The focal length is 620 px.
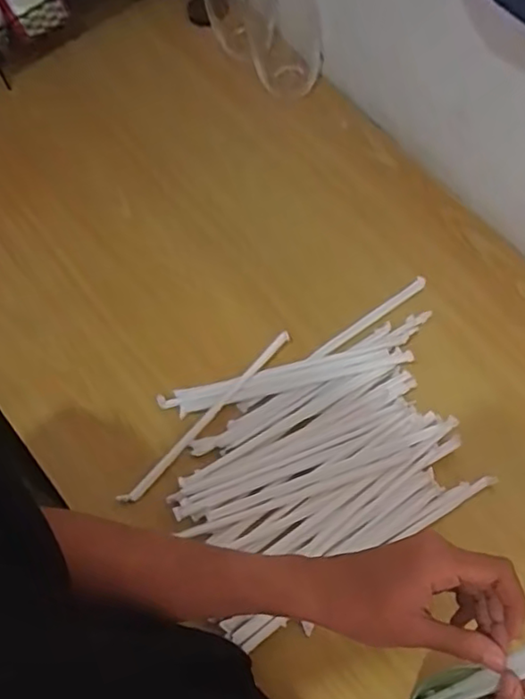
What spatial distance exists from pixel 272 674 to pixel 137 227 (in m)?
0.536

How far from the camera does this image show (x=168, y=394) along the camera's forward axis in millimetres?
666

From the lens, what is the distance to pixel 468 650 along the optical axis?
33.8 centimetres

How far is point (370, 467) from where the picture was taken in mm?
566

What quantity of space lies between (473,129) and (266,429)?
379mm

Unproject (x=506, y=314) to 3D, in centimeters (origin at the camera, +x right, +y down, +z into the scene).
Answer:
(26.3, -3.1, 66.9)

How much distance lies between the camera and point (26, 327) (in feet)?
2.418

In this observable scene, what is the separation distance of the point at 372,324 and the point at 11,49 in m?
0.597

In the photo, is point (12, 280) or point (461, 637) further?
point (12, 280)

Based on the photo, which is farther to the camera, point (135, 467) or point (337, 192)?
point (337, 192)

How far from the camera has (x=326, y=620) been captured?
366 mm

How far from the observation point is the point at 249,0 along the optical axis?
0.920 metres

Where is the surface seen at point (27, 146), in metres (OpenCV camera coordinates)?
(-0.290, -0.232, 0.938)

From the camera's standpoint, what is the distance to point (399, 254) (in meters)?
0.719

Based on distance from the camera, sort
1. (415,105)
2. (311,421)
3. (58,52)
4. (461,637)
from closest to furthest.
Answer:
(461,637) → (311,421) → (415,105) → (58,52)

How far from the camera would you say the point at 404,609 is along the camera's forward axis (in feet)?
1.132

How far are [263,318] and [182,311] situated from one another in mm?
98

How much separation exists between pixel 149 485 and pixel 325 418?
185 mm

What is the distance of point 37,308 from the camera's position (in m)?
0.755

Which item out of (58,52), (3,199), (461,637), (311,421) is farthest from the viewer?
(58,52)

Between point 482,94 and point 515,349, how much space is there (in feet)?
0.794

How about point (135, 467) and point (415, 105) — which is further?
point (415, 105)

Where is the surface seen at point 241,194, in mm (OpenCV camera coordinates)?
(-17, -162, 808)
